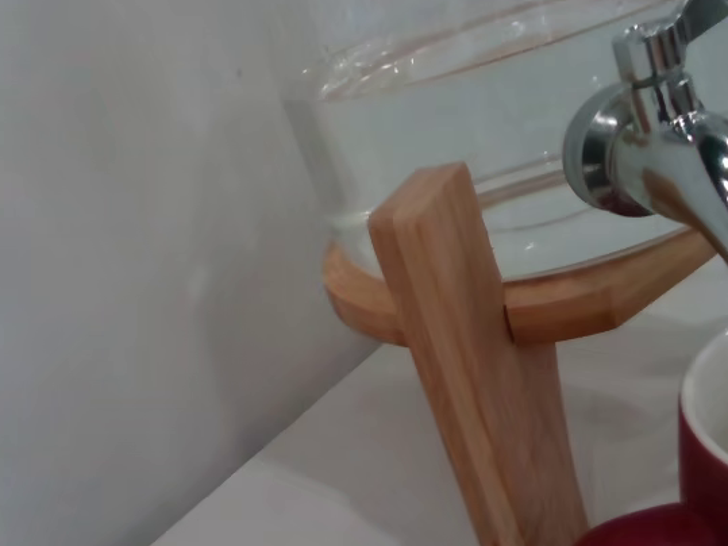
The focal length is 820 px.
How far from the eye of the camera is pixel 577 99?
20.4 centimetres

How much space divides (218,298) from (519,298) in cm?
19.4

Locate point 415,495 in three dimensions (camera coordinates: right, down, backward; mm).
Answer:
(20, 87, -321)

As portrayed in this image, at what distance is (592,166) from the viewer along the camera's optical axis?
20.0cm

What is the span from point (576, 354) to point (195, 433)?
0.584 ft

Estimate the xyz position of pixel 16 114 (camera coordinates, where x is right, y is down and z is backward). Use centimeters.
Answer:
(-12.8, -5.9, -30.4)

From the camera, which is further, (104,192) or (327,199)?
(104,192)

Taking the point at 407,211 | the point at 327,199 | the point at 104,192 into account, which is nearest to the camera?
the point at 407,211

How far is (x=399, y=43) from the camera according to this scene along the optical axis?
29.1cm

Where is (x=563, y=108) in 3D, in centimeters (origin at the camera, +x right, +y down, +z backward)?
(4.9, -4.0, -20.6)

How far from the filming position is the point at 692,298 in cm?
39.3

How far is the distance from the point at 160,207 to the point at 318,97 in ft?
0.444

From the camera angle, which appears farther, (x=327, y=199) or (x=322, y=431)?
(x=322, y=431)

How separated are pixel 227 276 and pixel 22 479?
12.3cm

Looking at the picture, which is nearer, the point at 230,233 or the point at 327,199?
the point at 327,199

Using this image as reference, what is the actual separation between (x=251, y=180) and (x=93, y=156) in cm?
8.2

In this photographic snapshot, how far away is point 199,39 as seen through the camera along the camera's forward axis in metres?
0.363

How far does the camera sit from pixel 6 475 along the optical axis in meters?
0.309

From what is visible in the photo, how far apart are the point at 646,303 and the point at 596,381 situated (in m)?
0.148

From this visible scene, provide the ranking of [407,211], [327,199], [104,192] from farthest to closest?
[104,192], [327,199], [407,211]

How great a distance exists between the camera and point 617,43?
0.578 feet

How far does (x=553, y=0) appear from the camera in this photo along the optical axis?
0.267 meters

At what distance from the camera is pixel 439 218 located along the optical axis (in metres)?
0.192
